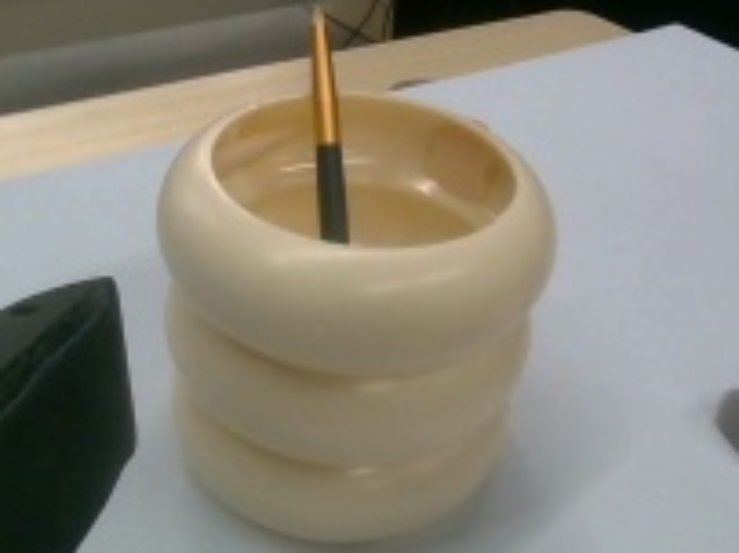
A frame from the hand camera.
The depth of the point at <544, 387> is 11.1 inches.
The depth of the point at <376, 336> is 6.9 inches.
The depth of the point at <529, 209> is 7.7 inches.
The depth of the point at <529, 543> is 9.1 inches.
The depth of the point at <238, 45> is 76.3 inches.
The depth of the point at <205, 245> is 7.0 inches.
